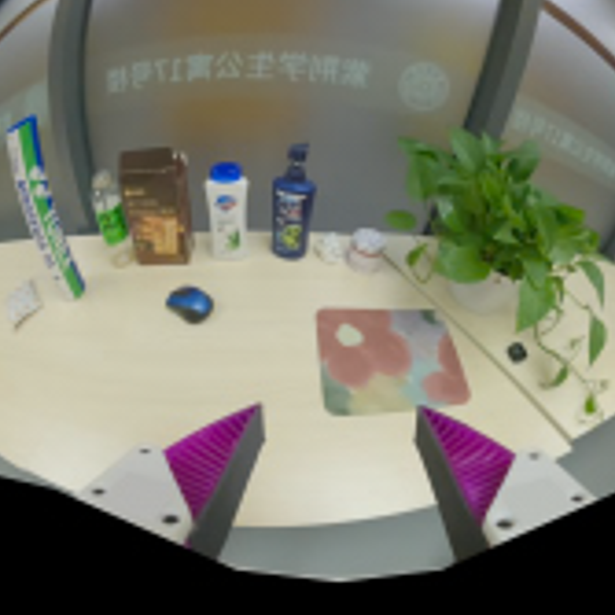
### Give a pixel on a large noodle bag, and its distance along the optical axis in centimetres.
I can't tell, because I don't see any large noodle bag.

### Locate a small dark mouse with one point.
(189, 303)

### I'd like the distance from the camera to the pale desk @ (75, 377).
Maybe 44.0 centimetres.

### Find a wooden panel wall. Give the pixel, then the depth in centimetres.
I'd need a view that shows the wooden panel wall, and this one doesn't.

